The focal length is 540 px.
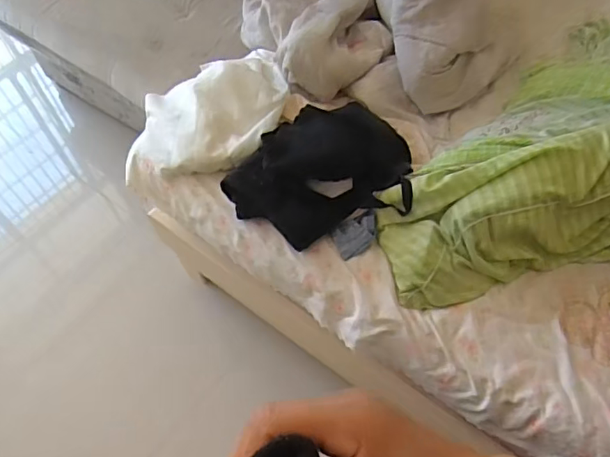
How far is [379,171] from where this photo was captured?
928mm

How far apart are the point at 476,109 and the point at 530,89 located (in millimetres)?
108

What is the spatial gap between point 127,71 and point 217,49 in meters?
0.25

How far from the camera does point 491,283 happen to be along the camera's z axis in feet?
2.86

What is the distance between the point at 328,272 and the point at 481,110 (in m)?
0.48

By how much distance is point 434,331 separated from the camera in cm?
84.0

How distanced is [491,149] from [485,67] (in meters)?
0.33

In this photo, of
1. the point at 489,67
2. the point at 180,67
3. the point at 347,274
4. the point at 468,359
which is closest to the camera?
the point at 468,359

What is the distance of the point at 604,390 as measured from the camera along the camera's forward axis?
2.519 ft

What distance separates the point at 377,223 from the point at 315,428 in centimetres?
72.5

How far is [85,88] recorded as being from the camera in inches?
69.55

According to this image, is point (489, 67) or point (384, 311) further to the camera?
point (489, 67)

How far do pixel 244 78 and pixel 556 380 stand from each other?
2.577 ft

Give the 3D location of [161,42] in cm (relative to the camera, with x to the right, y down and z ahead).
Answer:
(-39.5, -51.1, 149.5)

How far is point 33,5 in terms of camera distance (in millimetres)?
1731

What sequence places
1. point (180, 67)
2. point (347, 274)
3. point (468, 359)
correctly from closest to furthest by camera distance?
1. point (468, 359)
2. point (347, 274)
3. point (180, 67)

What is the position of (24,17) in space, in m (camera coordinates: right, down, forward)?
(-0.904, -0.682, 1.757)

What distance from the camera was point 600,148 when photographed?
847mm

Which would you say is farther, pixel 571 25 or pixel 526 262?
pixel 571 25

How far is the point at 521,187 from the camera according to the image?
33.26 inches

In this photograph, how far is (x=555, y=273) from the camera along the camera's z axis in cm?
88.6

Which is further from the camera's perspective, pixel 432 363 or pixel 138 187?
pixel 138 187

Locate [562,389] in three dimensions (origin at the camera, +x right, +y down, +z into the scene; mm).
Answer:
(367, 229, 776)
